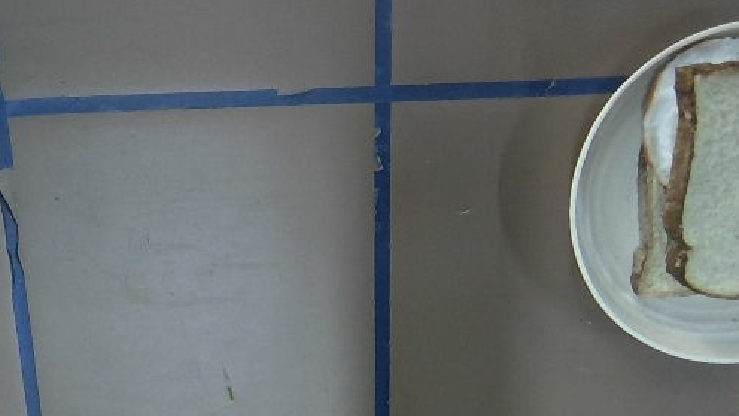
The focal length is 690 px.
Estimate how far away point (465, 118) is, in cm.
42.6
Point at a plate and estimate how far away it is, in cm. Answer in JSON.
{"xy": [702, 328], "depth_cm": 43.9}
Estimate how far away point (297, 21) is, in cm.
41.9
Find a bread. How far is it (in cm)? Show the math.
Position in the image: (705, 208)
Edges: (704, 64), (704, 294)
Apparent size = 294 - 64 = 230 px
Physical size ~ 13.3 cm
Distance from the camera = focal length * physical size / apparent size = 690 * 13.3 / 230 = 39.9 cm
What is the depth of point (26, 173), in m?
0.451
